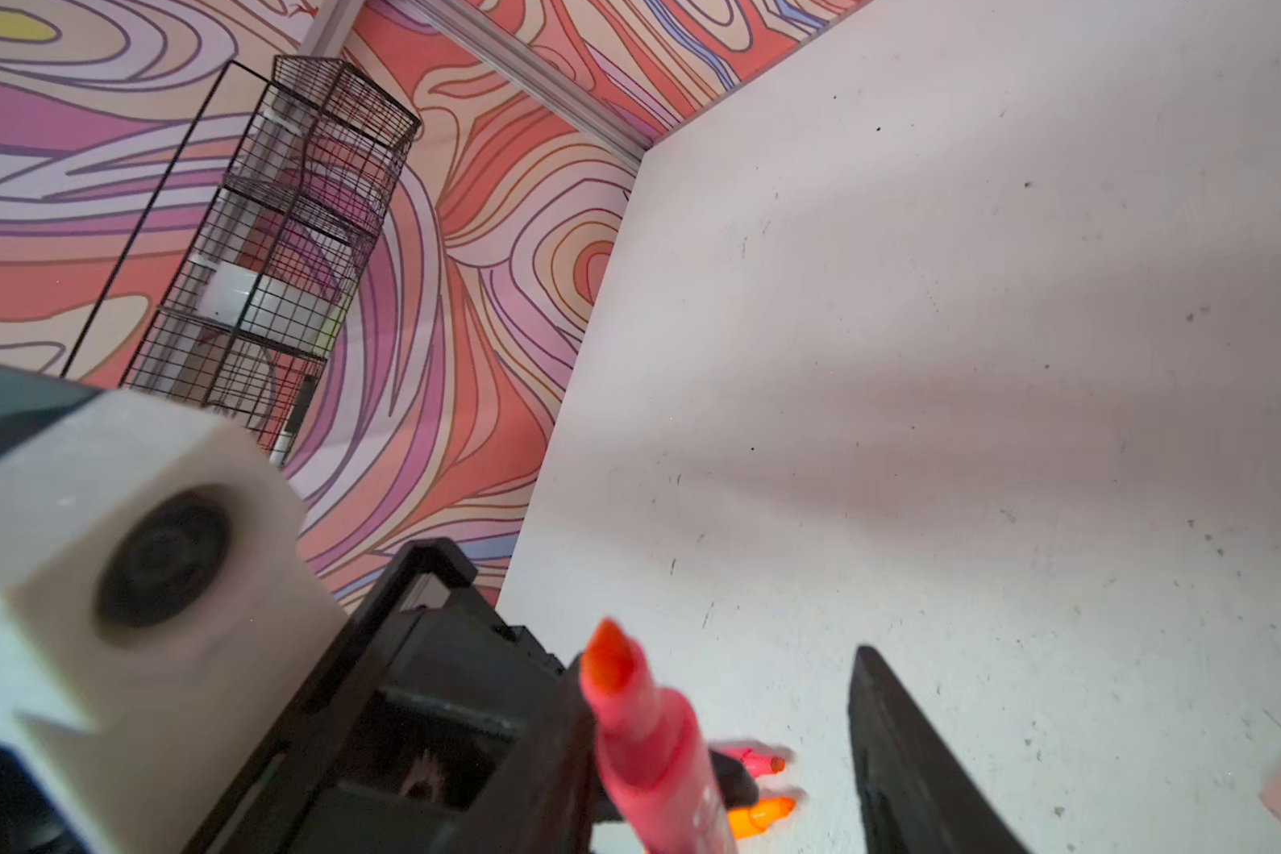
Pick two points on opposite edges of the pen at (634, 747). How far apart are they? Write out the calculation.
True span ≈ 1.5 cm
Endpoints: (596, 760), (699, 727)
Span in the image = √((699 - 596)² + (760 - 727)²) = 108 px
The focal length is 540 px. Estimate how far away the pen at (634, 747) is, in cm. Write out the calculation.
Distance = focal length · true span / span in the image = 540 · 1.5 / 108 = 7.5 cm
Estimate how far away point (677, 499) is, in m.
0.440
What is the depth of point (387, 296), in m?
0.644
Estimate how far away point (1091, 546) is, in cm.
21.6
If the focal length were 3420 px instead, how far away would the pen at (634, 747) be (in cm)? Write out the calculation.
Distance = focal length · true span / span in the image = 3420 · 1.5 / 108 = 47.5 cm
